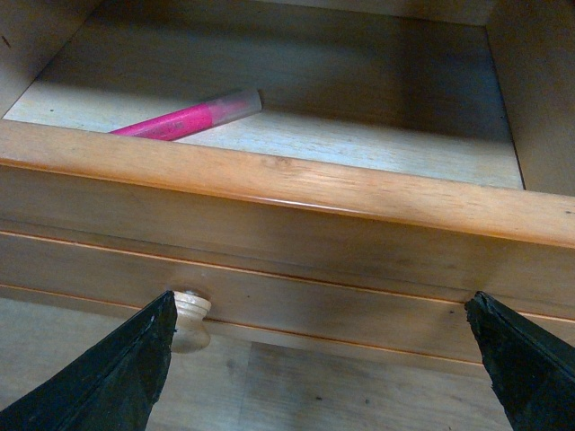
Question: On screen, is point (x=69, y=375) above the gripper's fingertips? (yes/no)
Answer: No.

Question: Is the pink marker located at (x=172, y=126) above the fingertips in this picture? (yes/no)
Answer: Yes.

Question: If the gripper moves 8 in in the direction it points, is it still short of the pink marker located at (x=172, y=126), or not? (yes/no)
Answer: No.

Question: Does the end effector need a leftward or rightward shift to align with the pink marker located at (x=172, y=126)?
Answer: For the pink marker located at (x=172, y=126), it's left.

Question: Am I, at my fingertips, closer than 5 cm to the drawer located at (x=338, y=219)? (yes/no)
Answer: Yes.

